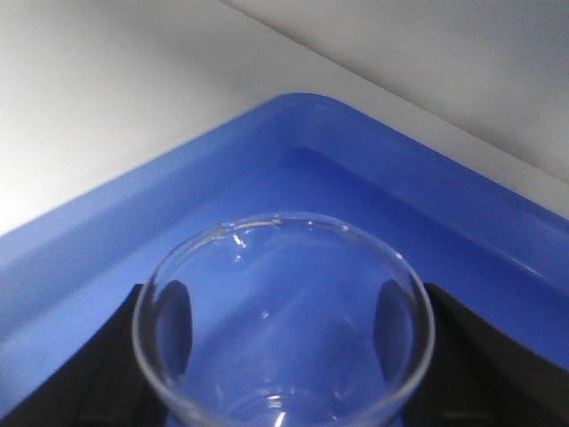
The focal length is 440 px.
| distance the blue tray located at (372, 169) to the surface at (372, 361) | 18 cm. |
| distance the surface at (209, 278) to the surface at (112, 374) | 7 cm. |
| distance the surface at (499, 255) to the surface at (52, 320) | 24 cm. |
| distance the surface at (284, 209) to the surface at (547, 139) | 22 cm. |
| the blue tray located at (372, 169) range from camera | 29 cm. |
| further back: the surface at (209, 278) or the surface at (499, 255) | The surface at (499, 255). |
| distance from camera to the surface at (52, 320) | 19 cm. |
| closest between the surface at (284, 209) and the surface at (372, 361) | The surface at (372, 361). |
